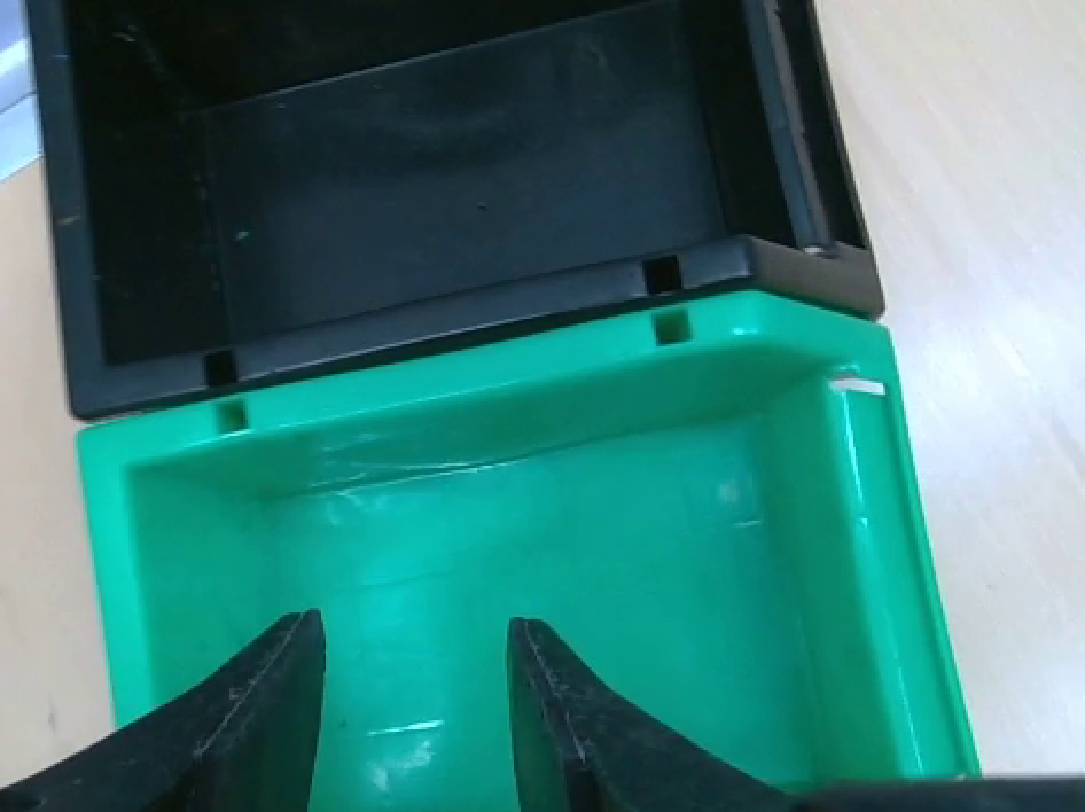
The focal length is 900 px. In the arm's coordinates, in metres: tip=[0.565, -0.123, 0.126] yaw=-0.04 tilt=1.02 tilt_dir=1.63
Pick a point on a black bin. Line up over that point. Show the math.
Black bin: pixel (319, 170)
Where the gripper would land: (484, 636)
Gap right in the picture: about -0.045 m
Gap up in the picture: about 0.135 m
Picture right, in the arm's axes = (cos(yaw), sin(yaw)) = (cos(-0.04), sin(-0.04)) = (0.999, -0.040)
Picture up, in the arm's axes = (-sin(yaw), cos(yaw)) = (0.040, 0.999)
Move = gap right * picture right + gap up * picture up = -0.045 * (0.999, -0.040) + 0.135 * (0.040, 0.999) = (-0.040, 0.137) m
Target = tip + move = (0.565, -0.123) + (-0.040, 0.137) = (0.525, 0.014) m
Length of the move = sqrt((-0.040)^2 + 0.137^2) = 0.143 m
Lined up already (within 0.02 m)? 0.143 >= 0.02, so no
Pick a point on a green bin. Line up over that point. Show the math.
Green bin: pixel (677, 485)
Where the gripper would land: (484, 636)
Gap right in the picture: about 0.053 m
Gap up in the picture: about 0.040 m
Picture right, in the arm's axes = (cos(yaw), sin(yaw)) = (cos(-0.04), sin(-0.04)) = (0.999, -0.040)
Picture up, in the arm's axes = (-sin(yaw), cos(yaw)) = (0.040, 0.999)
Move = gap right * picture right + gap up * picture up = 0.053 * (0.999, -0.040) + 0.040 * (0.040, 0.999) = (0.055, 0.038) m
Target = tip + move = (0.565, -0.123) + (0.055, 0.038) = (0.620, -0.085) m
Length of the move = sqrt(0.055^2 + 0.038^2) = 0.067 m
Lined up already (within 0.02 m)? 0.067 >= 0.02, so no
